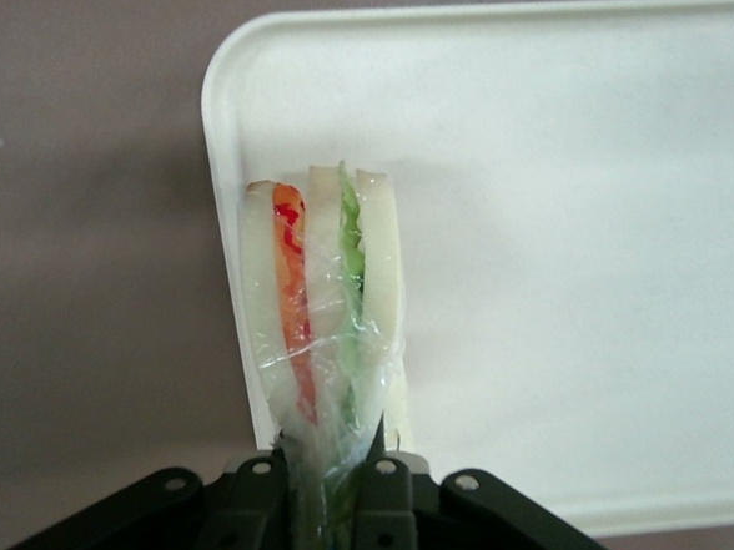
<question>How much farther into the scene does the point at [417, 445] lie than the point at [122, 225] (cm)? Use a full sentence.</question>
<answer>Subtracting the depth of the point at [122, 225] from that of the point at [417, 445] gives 4.7 centimetres.</answer>
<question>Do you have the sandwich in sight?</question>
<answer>yep</answer>
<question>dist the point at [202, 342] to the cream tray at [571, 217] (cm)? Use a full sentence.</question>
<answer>The point at [202, 342] and the cream tray at [571, 217] sit about 18.1 centimetres from each other.</answer>
